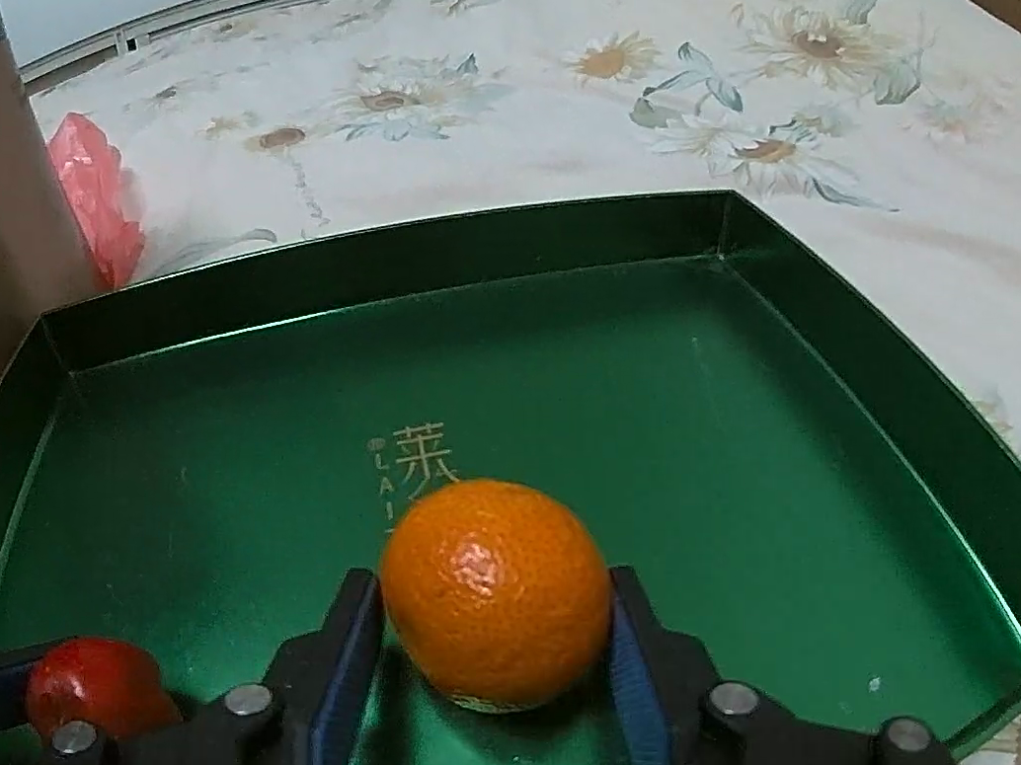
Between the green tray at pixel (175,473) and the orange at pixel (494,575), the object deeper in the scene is the green tray.
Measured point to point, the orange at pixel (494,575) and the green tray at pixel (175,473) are 12.6 cm apart.
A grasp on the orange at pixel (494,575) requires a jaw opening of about 3.8 cm.
